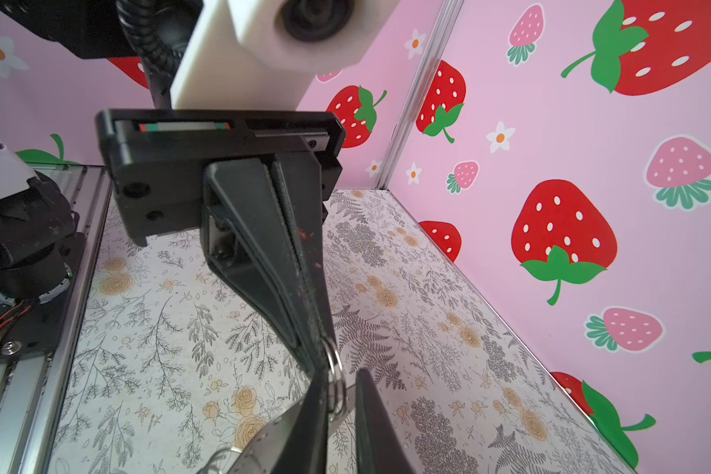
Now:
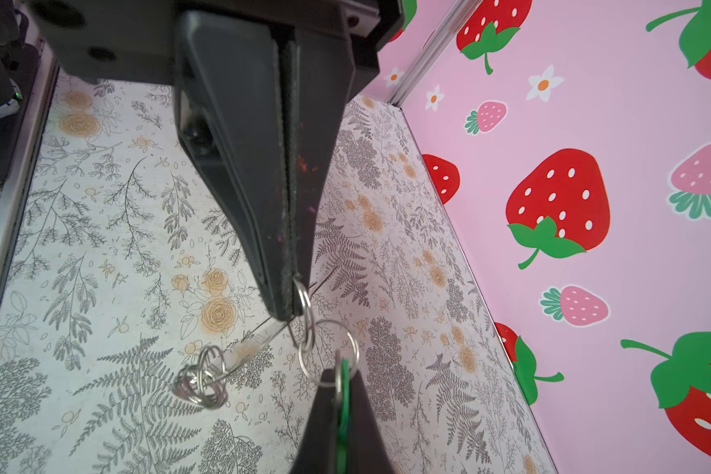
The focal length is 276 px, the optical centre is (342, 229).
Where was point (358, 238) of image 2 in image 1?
[377, 318]
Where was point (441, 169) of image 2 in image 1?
[440, 230]
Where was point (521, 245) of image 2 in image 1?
[541, 280]
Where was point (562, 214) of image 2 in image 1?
[567, 240]
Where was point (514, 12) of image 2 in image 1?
[455, 94]
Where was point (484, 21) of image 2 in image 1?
[433, 106]
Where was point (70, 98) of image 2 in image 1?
[108, 264]
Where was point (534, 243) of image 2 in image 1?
[553, 275]
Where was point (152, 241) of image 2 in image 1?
[182, 373]
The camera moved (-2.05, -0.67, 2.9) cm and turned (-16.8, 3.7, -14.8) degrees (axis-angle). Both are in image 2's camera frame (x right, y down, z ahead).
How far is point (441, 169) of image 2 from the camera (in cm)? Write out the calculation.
Match in image 1: (440, 230)
Lens distortion: small
Without the rotation = (440, 230) rotated by (16.8, -3.7, 14.8) degrees = (430, 172)
Shift in x = 430 - 441 = -11 px
Pixels from centre = 430 - 342 = 88 px
Depth = (focal length * move right - pixels from centre * move ahead) / shift = (276 * (-2.05) - 88 * 2.9) / (-11) = (-565.8 - 255.2) / (-11) = -821 / (-11) = 74.6 cm
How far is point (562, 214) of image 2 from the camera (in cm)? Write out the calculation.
Match in image 1: (567, 240)
Lens distortion: small
Without the rotation = (567, 240) rotated by (16.8, -3.7, 14.8) degrees = (540, 213)
Shift in x = 540 - 562 = -22 px
Pixels from centre = 540 - 342 = 198 px
Depth = (focal length * move right - pixels from centre * move ahead) / shift = (276 * (-2.05) - 198 * 2.9) / (-22) = (-565.8 - 574.2) / (-22) = -1140 / (-22) = 51.8 cm
